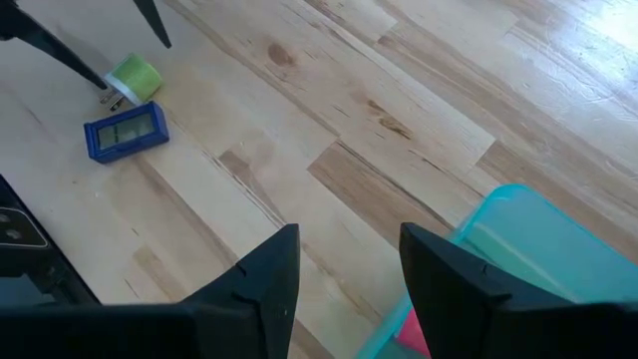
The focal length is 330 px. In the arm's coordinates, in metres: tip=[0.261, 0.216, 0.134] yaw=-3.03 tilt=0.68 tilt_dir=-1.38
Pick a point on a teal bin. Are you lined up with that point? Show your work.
Teal bin: pixel (538, 239)
Where the gripper would land, going straight down: (352, 264)
Error right in the image: about 0.144 m
Error up in the image: about 0.018 m
Image right, in the arm's axes = (cos(yaw), sin(yaw)) = (cos(-3.03), sin(-3.03)) = (-0.994, -0.111)
Image up, in the arm's axes = (-sin(yaw), cos(yaw)) = (0.111, -0.994)
Move = error right * image right + error up * image up = 0.144 * (-0.994, -0.111) + 0.018 * (0.111, -0.994) = (-0.141, -0.034) m
New position = tip + move = (0.261, 0.216) + (-0.141, -0.034) = (0.120, 0.182) m
Length of the move = sqrt((-0.141)^2 + (-0.034)^2) = 0.145 m
Lined up (within 0.02 m)? 0.145 >= 0.02, so no
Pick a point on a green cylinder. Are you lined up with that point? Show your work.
Green cylinder: pixel (136, 78)
Where the gripper would land, going straight down: (352, 264)
Error right in the image: about -0.186 m
Error up in the image: about 0.157 m
Image right, in the arm's axes = (cos(yaw), sin(yaw)) = (cos(-3.03), sin(-3.03)) = (-0.994, -0.111)
Image up, in the arm's axes = (-sin(yaw), cos(yaw)) = (0.111, -0.994)
Move = error right * image right + error up * image up = -0.186 * (-0.994, -0.111) + 0.157 * (0.111, -0.994) = (0.202, -0.135) m
New position = tip + move = (0.261, 0.216) + (0.202, -0.135) = (0.463, 0.081) m
Length of the move = sqrt(0.202^2 + (-0.135)^2) = 0.243 m
Lined up (within 0.02 m)? 0.243 >= 0.02, so no
